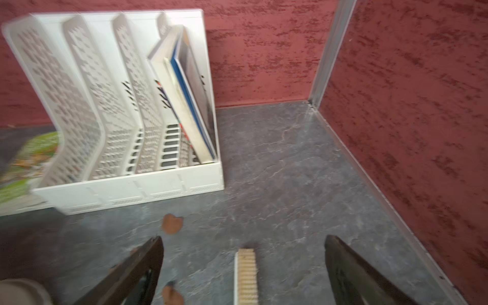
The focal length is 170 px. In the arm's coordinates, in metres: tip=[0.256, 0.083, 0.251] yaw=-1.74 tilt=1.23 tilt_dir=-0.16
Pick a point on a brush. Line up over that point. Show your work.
Brush: pixel (245, 274)
Where the gripper would land: (246, 297)
Offset right in the picture: about -0.001 m
Offset up in the picture: about 0.025 m
Picture right, in the arm's axes = (cos(yaw), sin(yaw)) = (cos(-1.74), sin(-1.74)) = (-0.168, -0.986)
Picture up, in the arm's axes = (-sin(yaw), cos(yaw)) = (0.986, -0.168)
Move = offset right * picture right + offset up * picture up = -0.001 * (-0.168, -0.986) + 0.025 * (0.986, -0.168) = (0.025, -0.003) m
Target = tip + move = (0.256, 0.083) + (0.025, -0.003) = (0.281, 0.080) m
Length of the move = sqrt(0.025^2 + (-0.003)^2) = 0.025 m
Already lined up (within 0.02 m)? 0.025 >= 0.02, so no
